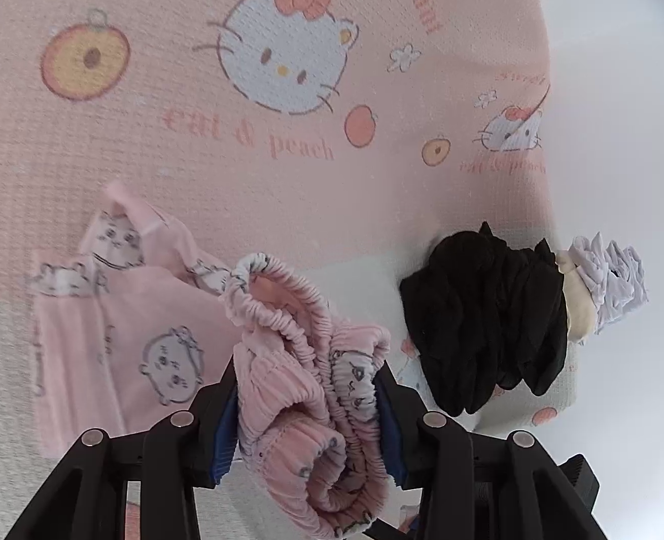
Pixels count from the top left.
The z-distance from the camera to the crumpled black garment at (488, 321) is 36.9 centimeters.
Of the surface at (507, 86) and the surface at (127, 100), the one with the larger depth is the surface at (507, 86).
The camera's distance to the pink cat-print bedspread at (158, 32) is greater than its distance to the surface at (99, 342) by 3.5 centimeters.
